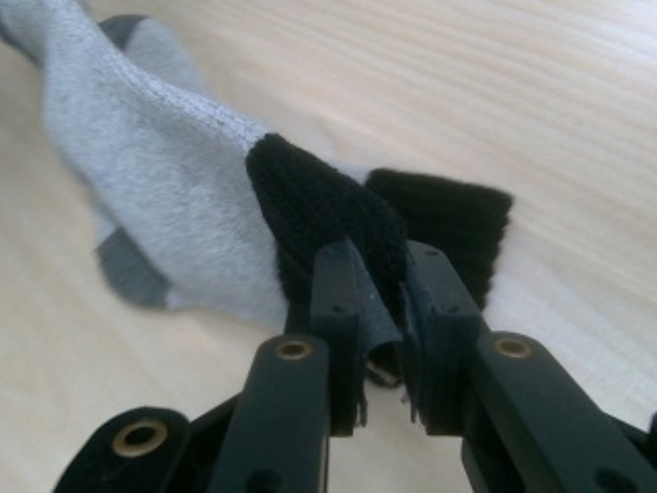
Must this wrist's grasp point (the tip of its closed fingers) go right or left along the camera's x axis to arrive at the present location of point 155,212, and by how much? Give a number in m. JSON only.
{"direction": "left", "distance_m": 0.086}

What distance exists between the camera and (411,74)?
239mm

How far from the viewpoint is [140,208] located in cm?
19.9

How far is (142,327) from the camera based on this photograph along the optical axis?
0.22m

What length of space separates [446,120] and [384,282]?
15.0 cm

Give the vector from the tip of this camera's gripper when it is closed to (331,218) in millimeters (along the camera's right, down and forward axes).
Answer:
(-9, -14, 4)

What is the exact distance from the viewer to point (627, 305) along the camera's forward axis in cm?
17.2

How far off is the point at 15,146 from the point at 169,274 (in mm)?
184

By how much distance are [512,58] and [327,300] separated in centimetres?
20.5

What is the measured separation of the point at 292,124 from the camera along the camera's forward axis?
9.69 inches

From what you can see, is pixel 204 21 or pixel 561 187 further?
pixel 204 21

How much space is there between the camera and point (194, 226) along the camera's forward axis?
0.20 meters

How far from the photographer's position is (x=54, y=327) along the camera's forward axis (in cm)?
23.7

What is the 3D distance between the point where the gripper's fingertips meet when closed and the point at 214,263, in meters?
0.10

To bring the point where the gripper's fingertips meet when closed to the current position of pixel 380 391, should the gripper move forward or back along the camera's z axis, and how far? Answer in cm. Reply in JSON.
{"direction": "forward", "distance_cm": 7.0}

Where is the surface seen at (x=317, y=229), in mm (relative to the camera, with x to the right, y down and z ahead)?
(-3, -5, 119)

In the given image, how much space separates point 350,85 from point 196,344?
15.8 centimetres

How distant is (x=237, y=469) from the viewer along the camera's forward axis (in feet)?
0.16

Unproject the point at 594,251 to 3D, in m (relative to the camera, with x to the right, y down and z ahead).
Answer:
(0.111, 0.002, 0.183)

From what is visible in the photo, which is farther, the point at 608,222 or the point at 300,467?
the point at 608,222

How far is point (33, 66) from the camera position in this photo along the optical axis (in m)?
0.33

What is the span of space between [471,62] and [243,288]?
164 millimetres

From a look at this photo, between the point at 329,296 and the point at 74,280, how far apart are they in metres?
0.21

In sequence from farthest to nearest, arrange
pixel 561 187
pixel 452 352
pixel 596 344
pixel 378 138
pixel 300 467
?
pixel 378 138 → pixel 561 187 → pixel 596 344 → pixel 452 352 → pixel 300 467

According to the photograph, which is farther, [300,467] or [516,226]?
[516,226]

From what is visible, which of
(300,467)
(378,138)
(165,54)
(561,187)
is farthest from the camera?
(165,54)

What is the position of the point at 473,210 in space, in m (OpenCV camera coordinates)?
(0.061, -0.015, 0.187)
